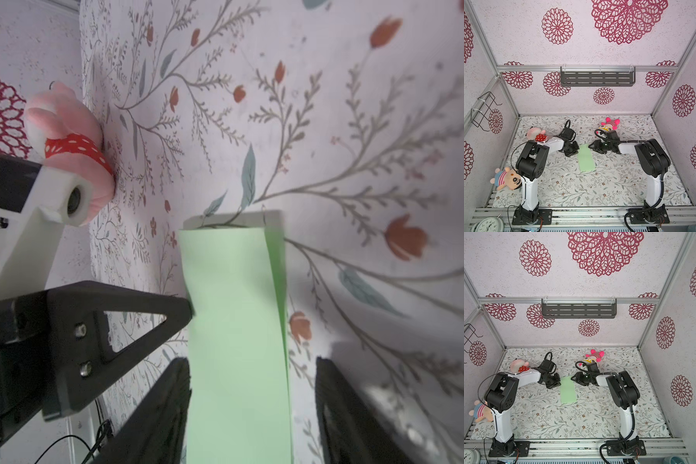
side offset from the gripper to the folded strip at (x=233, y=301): 1 cm to the left
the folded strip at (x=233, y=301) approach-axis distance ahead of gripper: 5 cm
